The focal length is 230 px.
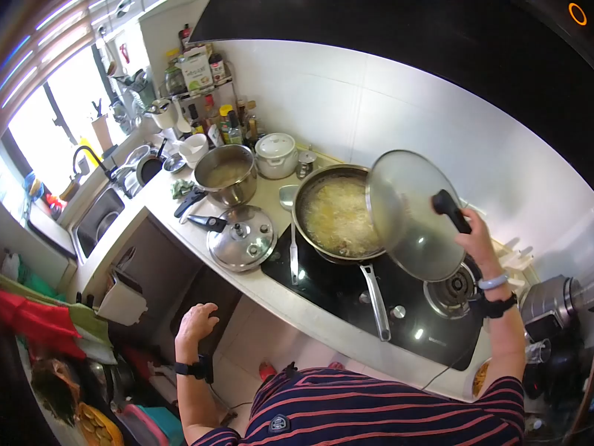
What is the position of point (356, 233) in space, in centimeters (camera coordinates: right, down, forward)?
(16.9, 3.0, 62.9)

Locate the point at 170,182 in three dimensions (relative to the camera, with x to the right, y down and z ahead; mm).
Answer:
(-584, -179, 918)

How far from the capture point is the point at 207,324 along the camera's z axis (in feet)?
1.438

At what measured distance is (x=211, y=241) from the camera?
734 mm

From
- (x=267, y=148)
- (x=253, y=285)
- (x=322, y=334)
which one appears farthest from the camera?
(x=267, y=148)

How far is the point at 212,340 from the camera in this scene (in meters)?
1.179

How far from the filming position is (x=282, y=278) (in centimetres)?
67.3

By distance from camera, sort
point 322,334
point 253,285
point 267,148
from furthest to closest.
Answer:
point 267,148 > point 253,285 > point 322,334

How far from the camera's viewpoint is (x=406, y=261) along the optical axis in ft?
1.552

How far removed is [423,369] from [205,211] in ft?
2.995

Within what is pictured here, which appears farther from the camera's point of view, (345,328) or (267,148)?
(267,148)

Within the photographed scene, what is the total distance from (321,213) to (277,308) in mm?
307

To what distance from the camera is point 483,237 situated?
0.322 meters

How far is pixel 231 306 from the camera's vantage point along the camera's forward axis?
4.252ft

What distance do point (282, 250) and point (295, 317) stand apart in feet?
0.705

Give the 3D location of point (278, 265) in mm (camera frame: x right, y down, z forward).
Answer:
(-59, 129, 690)

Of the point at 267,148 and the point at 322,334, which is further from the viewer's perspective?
the point at 267,148

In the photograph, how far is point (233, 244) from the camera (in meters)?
0.825

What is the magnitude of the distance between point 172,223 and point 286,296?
1.746 ft

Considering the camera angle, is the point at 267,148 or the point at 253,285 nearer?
the point at 253,285

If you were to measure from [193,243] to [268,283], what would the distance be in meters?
0.313

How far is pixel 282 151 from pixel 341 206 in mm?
318

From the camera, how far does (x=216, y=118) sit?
866 millimetres
